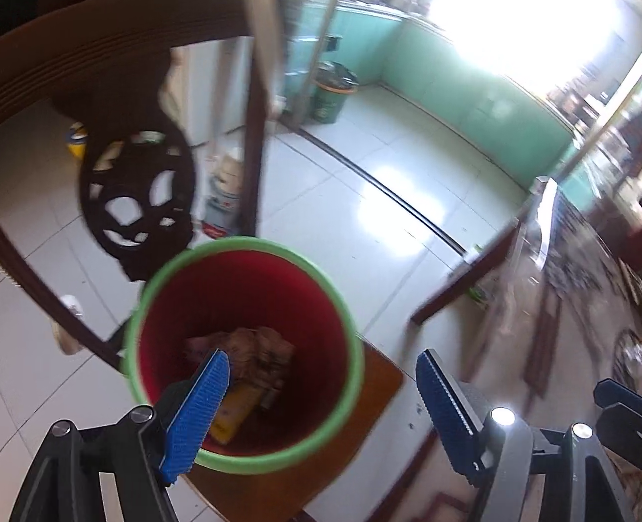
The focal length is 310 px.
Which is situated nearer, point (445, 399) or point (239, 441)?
point (445, 399)

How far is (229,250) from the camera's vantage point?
1.099 feet

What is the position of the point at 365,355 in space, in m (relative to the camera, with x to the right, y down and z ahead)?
(0.085, 0.181, 0.561)

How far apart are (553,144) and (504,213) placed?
859 millimetres

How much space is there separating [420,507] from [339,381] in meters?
0.16

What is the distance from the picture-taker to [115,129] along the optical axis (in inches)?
9.50

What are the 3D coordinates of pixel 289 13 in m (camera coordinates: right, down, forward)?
(-0.167, -1.300, 1.205)

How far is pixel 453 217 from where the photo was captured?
159.4cm

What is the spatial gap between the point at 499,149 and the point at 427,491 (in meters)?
2.70

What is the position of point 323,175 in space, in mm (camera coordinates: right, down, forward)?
(11, -427, 1491)

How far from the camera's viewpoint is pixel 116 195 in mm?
285

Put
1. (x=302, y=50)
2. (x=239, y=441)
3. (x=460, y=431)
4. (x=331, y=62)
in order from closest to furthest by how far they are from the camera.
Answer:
(x=460, y=431) < (x=239, y=441) < (x=302, y=50) < (x=331, y=62)

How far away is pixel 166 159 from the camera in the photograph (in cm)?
32.0

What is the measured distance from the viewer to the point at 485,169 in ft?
6.96

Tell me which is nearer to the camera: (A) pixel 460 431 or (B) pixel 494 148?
(A) pixel 460 431

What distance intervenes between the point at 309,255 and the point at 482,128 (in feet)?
6.67

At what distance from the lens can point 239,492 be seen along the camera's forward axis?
37.0cm

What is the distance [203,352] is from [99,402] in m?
0.64

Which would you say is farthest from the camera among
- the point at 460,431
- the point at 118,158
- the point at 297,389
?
the point at 297,389

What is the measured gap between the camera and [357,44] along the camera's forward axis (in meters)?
1.79

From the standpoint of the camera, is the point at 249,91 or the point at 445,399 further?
the point at 249,91

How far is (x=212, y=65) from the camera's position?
1.08 meters

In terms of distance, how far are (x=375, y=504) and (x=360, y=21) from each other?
8.305ft
